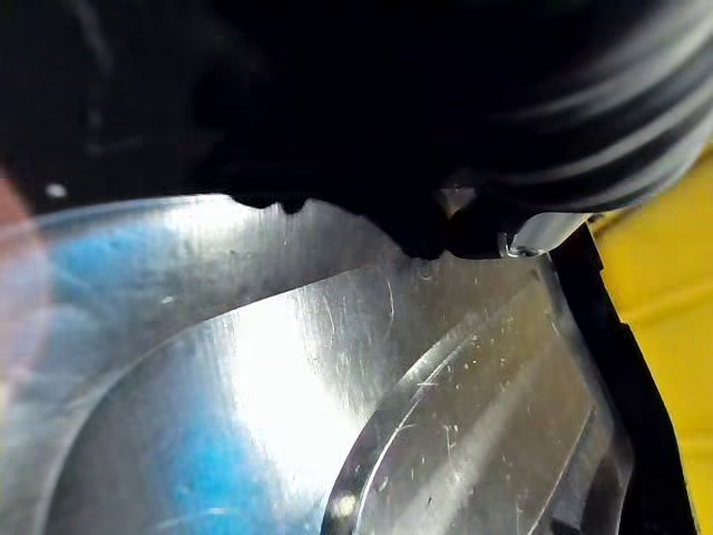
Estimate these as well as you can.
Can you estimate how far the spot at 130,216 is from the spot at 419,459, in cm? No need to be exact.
Around 9 cm.

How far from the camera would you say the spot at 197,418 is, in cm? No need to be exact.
Around 7 cm.

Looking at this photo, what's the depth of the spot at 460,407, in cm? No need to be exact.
Around 11 cm.

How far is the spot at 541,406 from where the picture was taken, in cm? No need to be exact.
Around 14 cm.

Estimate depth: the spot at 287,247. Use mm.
Around 84 mm.

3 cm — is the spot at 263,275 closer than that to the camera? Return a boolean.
False

